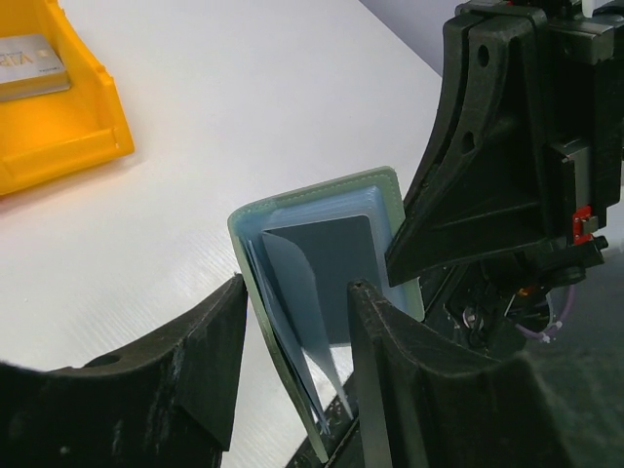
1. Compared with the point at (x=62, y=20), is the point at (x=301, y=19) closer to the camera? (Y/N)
N
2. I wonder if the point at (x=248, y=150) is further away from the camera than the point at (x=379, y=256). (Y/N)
Y
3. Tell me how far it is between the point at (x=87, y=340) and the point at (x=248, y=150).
26.2 cm
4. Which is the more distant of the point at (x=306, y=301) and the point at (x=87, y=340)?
the point at (x=87, y=340)
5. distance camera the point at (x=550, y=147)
14.9 cm
